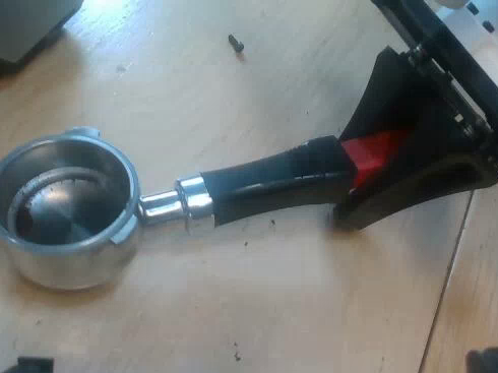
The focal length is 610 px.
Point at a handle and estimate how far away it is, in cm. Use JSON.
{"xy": [313, 173], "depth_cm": 27.9}
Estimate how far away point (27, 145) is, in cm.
25.7
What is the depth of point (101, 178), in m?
0.272
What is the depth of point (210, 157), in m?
0.335
